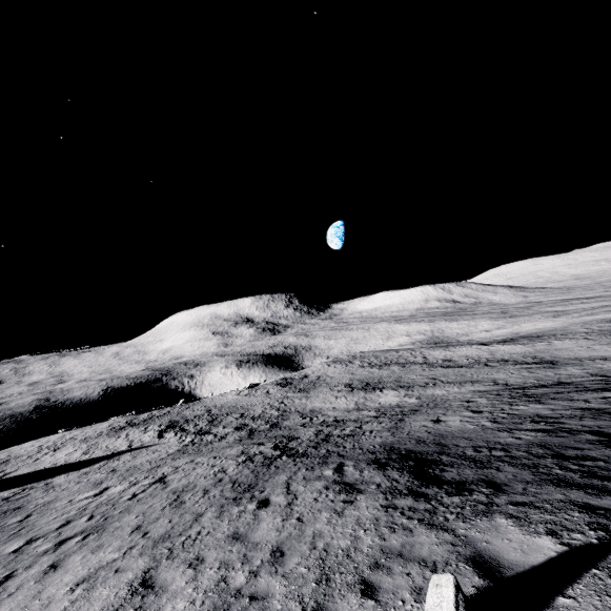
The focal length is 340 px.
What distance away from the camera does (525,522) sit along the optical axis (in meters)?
6.70

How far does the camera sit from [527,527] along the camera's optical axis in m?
6.49

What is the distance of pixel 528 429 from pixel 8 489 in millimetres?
32853

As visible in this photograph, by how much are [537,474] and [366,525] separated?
5.04 meters

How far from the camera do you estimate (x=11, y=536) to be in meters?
11.9

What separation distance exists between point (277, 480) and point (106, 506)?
724cm

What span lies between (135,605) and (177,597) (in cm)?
85

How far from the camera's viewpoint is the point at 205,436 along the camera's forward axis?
30059 millimetres

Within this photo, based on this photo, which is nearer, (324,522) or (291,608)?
(291,608)

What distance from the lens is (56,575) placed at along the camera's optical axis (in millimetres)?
8102

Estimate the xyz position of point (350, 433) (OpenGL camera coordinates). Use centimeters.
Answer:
(266, -774, -1992)

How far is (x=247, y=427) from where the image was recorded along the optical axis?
103ft

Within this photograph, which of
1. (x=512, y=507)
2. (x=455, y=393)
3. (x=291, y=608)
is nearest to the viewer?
(x=291, y=608)

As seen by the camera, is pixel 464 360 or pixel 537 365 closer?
pixel 537 365

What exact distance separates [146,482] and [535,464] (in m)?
16.4

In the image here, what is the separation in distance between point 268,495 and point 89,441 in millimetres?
34210

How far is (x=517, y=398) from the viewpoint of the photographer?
76.2ft

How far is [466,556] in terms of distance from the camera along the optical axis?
5.95m

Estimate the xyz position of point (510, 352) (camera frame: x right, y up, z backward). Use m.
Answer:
(30.90, -7.50, -51.80)

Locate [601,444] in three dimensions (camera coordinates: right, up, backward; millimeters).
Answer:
(9380, -4490, -10952)

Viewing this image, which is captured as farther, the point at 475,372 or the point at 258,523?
the point at 475,372

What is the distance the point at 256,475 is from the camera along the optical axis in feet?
45.4

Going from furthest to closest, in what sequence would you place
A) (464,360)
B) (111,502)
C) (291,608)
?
(464,360) > (111,502) > (291,608)
